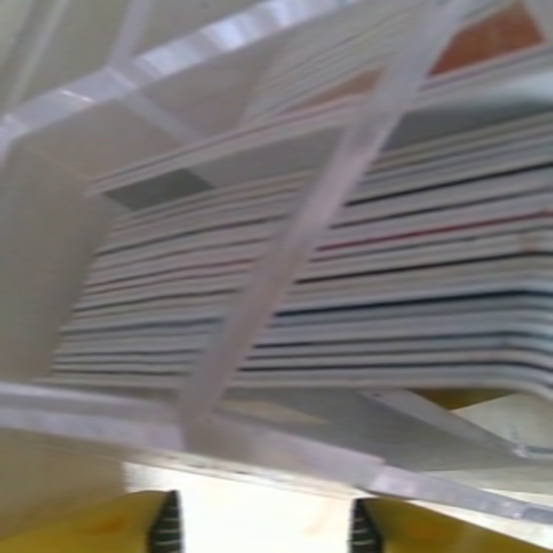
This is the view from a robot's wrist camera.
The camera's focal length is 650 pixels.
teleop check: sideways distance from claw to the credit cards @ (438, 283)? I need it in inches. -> Right by 0.5 in.
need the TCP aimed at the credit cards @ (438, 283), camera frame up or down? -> Up.
